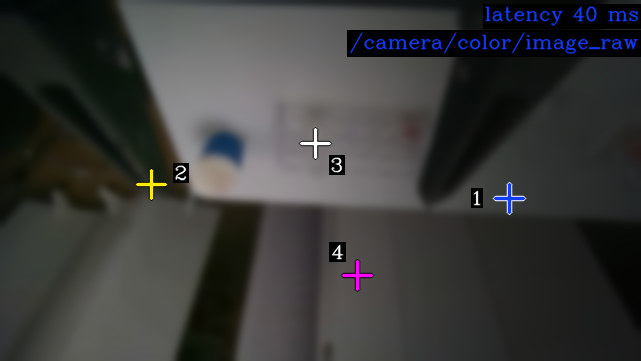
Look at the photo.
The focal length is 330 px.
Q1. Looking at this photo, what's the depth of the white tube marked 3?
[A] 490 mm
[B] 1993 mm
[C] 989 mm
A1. A

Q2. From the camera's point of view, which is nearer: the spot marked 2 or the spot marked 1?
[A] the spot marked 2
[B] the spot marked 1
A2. A

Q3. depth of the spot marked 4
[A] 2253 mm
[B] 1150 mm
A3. B

